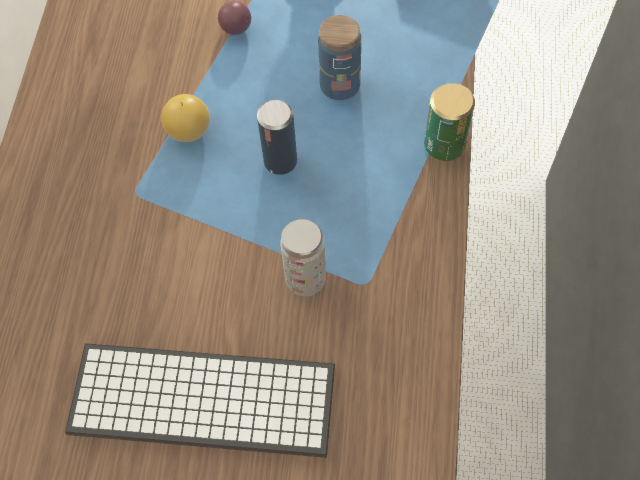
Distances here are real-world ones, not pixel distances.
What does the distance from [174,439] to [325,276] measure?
31.2 cm

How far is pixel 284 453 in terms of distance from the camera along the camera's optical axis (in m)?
1.21

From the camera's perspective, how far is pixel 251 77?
59.09 inches

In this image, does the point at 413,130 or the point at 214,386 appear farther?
the point at 413,130

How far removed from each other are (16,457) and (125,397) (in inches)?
6.51

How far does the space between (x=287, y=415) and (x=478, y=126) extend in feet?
4.37

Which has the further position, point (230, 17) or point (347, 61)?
point (230, 17)

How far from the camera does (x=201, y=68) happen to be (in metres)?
1.51

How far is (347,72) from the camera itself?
4.614 feet

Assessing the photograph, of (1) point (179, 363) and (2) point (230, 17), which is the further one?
(2) point (230, 17)

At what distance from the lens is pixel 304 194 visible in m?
1.40

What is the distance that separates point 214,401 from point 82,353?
0.689ft

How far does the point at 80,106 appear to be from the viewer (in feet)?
4.87

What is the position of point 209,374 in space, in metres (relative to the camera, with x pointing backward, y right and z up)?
(-1.252, -0.154, -0.187)

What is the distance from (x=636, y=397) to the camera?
1330 mm

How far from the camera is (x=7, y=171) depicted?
143.0 centimetres

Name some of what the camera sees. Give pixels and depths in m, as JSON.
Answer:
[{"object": "ball", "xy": [234, 17], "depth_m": 1.495}, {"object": "jar", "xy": [339, 57], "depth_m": 1.370}]

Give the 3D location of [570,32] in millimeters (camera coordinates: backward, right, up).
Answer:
(-2486, 692, 573)
